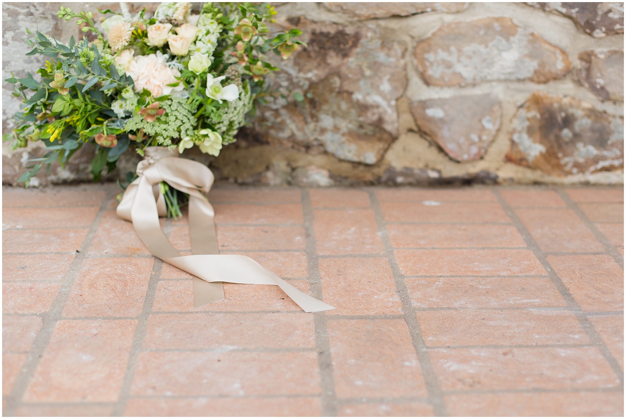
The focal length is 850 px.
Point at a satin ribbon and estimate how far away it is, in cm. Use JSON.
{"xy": [201, 230], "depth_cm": 133.7}
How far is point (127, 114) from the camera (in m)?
1.289
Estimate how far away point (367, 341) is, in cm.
107.8
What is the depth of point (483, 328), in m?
1.105
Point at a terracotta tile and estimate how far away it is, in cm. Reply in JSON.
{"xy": [224, 407], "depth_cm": 97.9}
